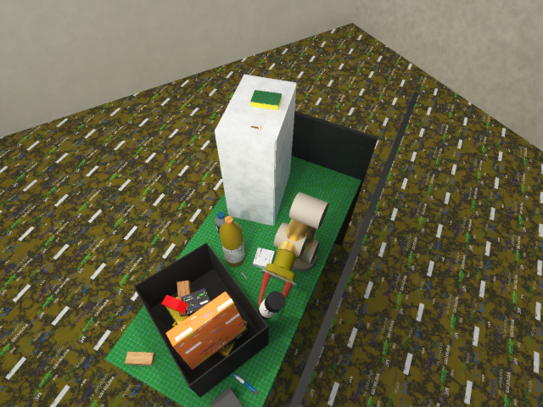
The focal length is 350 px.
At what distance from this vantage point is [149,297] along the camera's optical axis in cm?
135.5

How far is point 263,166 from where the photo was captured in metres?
1.34

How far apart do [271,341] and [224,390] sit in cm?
24.7

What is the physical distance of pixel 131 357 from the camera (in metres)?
1.28

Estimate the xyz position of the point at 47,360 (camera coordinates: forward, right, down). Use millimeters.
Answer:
(1936, -1232, 867)

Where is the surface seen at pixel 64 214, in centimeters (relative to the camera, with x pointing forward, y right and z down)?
(251.3, -148.4, 8.2)

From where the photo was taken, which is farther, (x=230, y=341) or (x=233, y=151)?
(x=233, y=151)

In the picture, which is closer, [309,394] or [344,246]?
[309,394]

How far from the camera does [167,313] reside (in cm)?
140.8

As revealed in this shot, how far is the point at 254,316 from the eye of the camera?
1265mm

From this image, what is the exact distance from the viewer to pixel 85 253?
7.639 feet

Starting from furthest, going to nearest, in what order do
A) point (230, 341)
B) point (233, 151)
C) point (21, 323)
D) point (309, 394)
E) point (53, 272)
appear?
point (53, 272) > point (21, 323) > point (309, 394) > point (233, 151) > point (230, 341)

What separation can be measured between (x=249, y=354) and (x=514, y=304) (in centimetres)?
179.5

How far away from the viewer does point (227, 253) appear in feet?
4.71

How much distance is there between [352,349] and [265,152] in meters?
1.32

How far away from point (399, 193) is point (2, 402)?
2725 millimetres

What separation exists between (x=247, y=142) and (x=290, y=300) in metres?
0.67

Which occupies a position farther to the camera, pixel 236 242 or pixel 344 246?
pixel 344 246

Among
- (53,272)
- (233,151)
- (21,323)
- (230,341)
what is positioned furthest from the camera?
(53,272)

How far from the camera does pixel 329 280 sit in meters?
2.23

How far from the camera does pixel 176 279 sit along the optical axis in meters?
1.39

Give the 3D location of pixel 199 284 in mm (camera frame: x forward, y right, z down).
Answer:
(1481, -302, 342)

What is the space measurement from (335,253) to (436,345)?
78.0 centimetres
